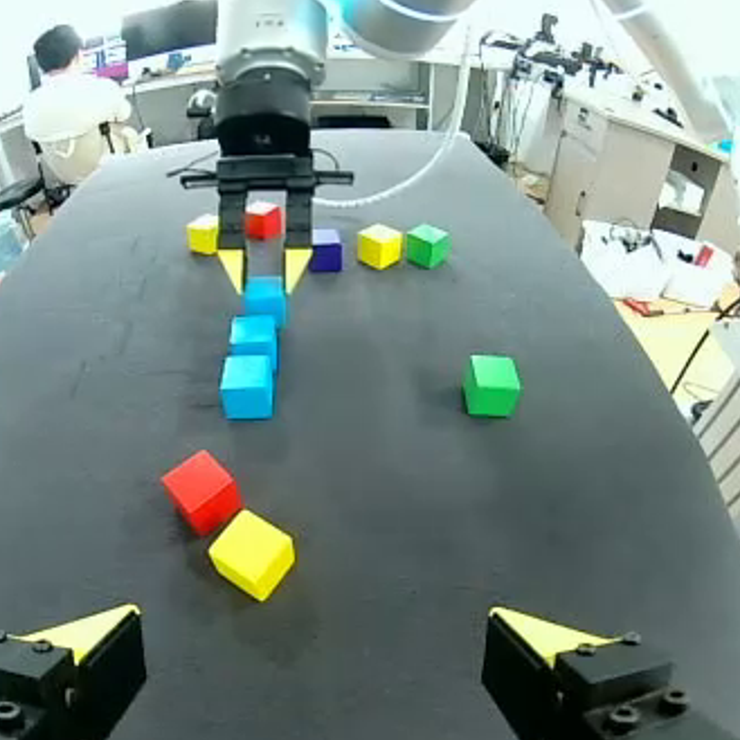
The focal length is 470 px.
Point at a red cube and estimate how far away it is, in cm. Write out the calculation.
Position in the image: (201, 491)
Opposite edges: (178, 511), (228, 473)
Size in pixels = sqrt((228 - 178)^2 + (511 - 473)^2) = 63 px
Physical size: about 3.5 cm
Distance = focal length * physical size / size in pixels = 470 * 3.5 / 63 = 26.1 cm
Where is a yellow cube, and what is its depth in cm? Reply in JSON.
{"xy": [250, 554], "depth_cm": 22.9}
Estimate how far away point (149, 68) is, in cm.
194.3
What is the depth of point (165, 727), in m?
0.200
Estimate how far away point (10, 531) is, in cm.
26.9
